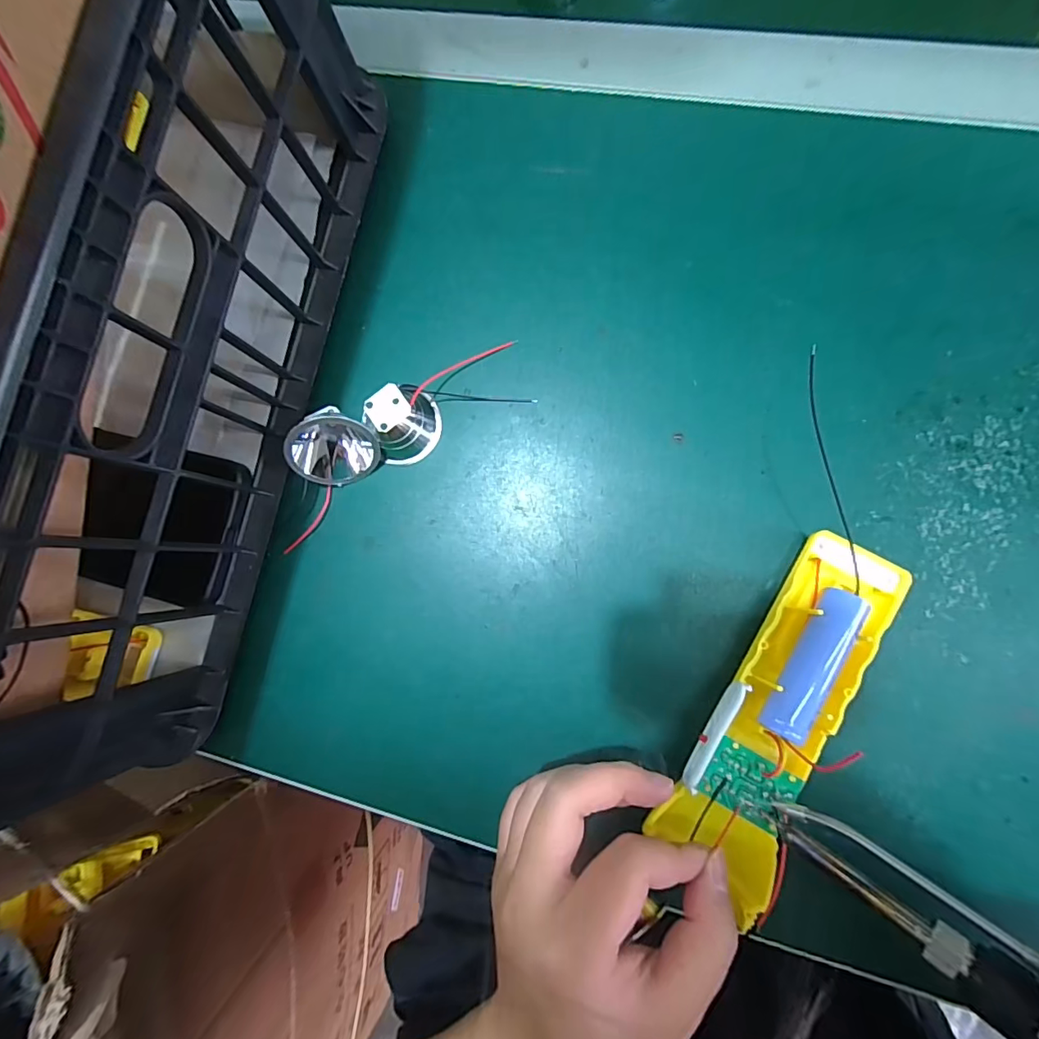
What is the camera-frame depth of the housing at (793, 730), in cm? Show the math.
Edge pixels: (909, 571), (733, 909)
Real span across the view ≈ 16.5 cm
Span in the image = sqrt((909 - 733)^2 + (909 - 571)^2) = 381 px
Focal length ≈ 480 px
Distance from the camera = focal length * real span / span in the image = 480 * 16.5 / 381 = 20.8 cm
